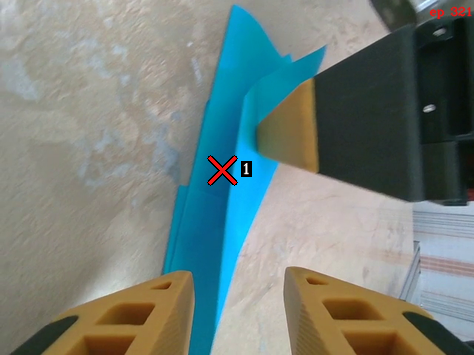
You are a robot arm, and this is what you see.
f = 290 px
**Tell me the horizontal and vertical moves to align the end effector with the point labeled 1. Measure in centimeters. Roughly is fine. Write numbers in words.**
One centimetre to the left; one centimetre up

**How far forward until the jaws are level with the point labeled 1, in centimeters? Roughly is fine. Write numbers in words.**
Six centimetres

